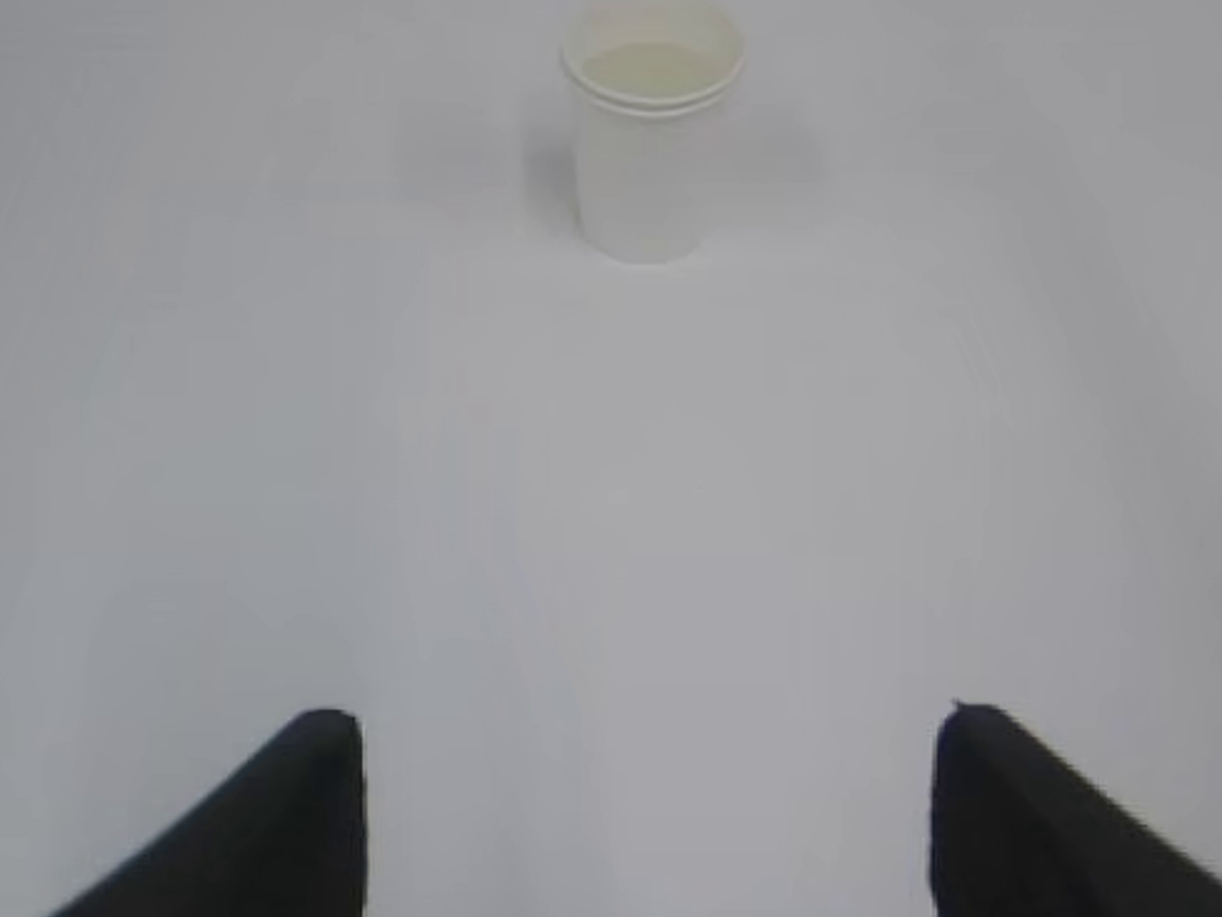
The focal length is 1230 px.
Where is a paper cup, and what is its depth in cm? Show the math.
Location: (653, 61)
Opposite edges: (576, 127), (718, 127)
Size in the image = 718 − 576 = 142 px
Real size ≈ 5.4 cm
Depth = focal length × real size ÷ size in the image = 1230 × 5.4 ÷ 142 = 46.8 cm
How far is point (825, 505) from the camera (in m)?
0.430
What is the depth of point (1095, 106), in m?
0.587
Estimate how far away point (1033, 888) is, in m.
0.094
